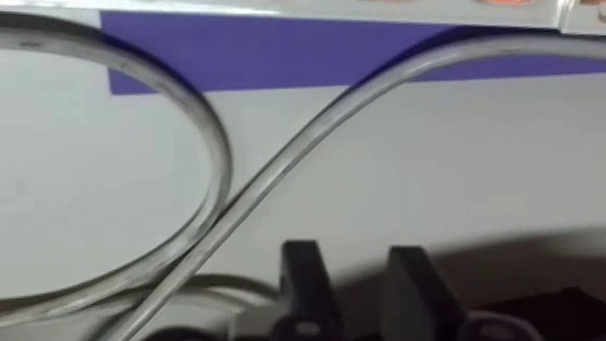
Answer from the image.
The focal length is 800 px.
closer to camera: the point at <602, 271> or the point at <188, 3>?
the point at <188, 3>
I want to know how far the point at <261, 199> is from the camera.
362 mm
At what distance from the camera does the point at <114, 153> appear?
351 mm
